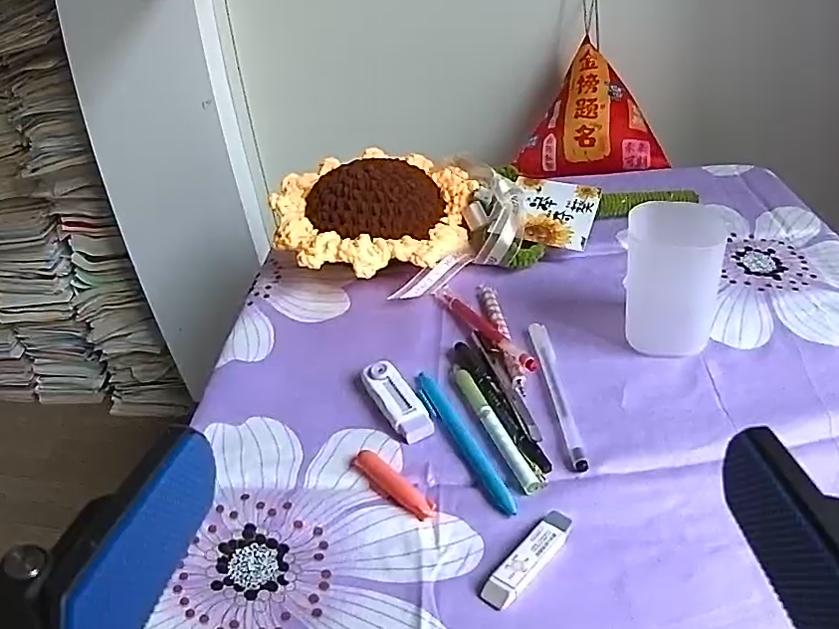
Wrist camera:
1. After img = np.fliplr(img), which side of the red packet located at column 592, row 130 is the orange pen located at column 382, row 477 on, left or right?
right
2. Suppose the picture is reflected across a vertical line. Would the cup located at column 653, row 306 then sit to the left or right of the orange pen located at column 382, row 477?
left
3. If the blue pen located at column 465, row 441 were nudged slightly to the left in the image, would the gap between it and the cup located at column 653, row 306 in the photo shrink?
no
4. To bring the red packet located at column 592, row 130 toward the blue pen located at column 465, row 441, should the gripper drag it rightward in the image?
no
5. Trimming the image from the bottom edge upward, which of the cup located at column 653, row 306 or the blue pen located at column 465, row 441 stays visible longer?
the cup
